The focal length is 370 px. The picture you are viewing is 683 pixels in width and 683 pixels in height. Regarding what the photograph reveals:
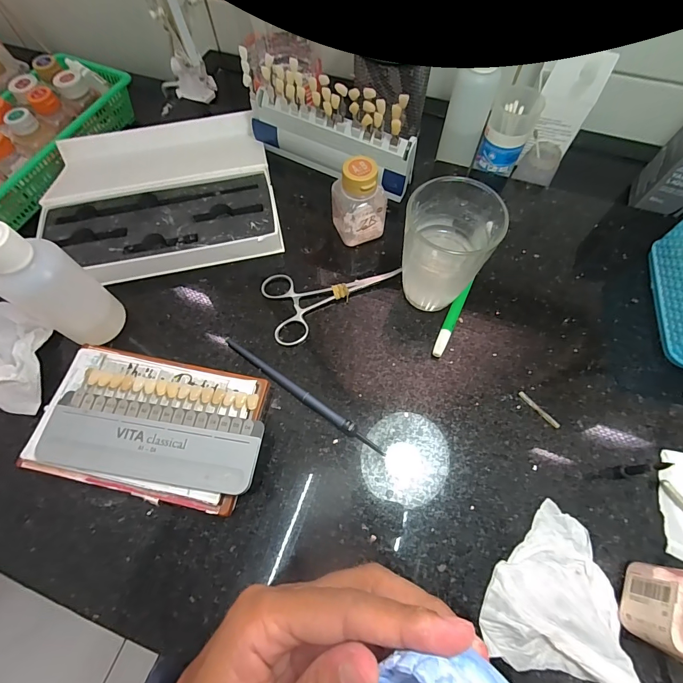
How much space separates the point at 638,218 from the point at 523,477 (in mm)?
284

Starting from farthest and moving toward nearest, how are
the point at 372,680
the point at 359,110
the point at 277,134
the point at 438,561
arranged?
the point at 277,134, the point at 359,110, the point at 438,561, the point at 372,680

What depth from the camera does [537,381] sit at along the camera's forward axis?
29.1cm

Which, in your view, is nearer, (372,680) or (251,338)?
(372,680)

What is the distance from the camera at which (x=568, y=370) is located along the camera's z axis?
0.294m

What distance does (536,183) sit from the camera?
38.5 cm

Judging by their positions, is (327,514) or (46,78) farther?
(46,78)

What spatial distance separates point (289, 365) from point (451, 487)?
0.501 ft

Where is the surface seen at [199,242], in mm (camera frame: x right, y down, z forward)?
(-126, -87, 323)

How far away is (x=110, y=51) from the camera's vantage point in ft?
1.844

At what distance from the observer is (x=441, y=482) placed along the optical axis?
0.856 ft

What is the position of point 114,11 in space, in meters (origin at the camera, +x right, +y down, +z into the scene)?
(-0.326, -0.475, 0.526)

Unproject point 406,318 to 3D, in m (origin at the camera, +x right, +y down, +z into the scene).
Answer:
(0.056, -0.020, 0.316)

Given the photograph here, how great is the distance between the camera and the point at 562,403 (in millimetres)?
283

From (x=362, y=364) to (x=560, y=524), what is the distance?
174mm

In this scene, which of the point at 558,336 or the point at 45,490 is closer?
the point at 45,490

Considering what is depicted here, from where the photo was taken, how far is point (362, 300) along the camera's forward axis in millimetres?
325

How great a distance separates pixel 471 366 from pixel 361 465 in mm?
119

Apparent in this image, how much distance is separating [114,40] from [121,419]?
2.019ft

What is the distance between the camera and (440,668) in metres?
0.124

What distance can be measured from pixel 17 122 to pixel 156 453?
449 mm

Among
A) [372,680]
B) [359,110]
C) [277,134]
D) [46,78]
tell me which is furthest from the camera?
[46,78]

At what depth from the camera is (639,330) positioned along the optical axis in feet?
1.010
